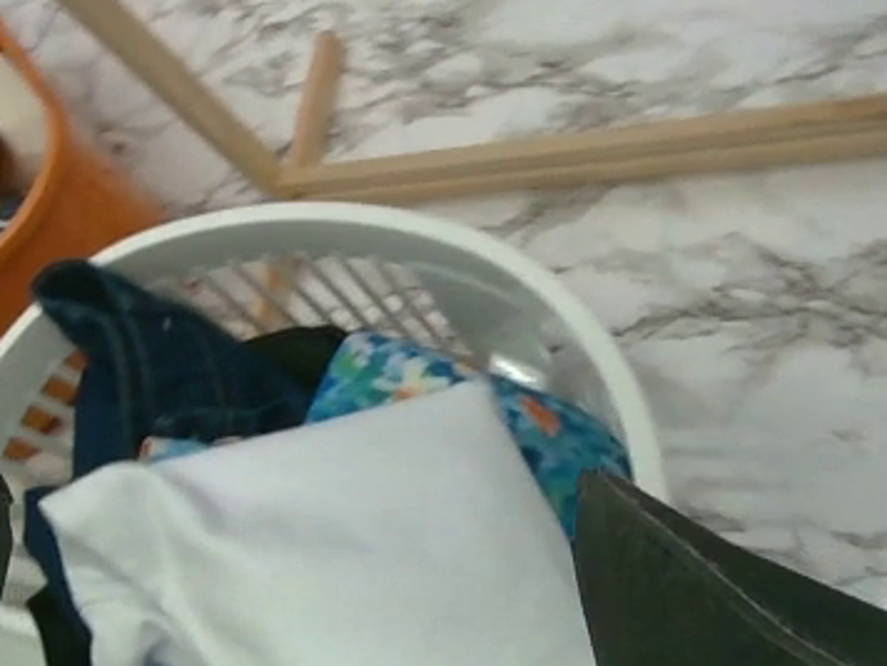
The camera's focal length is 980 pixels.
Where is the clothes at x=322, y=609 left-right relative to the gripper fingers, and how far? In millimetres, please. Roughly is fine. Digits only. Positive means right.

5

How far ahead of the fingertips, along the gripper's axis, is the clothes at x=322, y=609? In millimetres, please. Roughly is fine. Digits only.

88

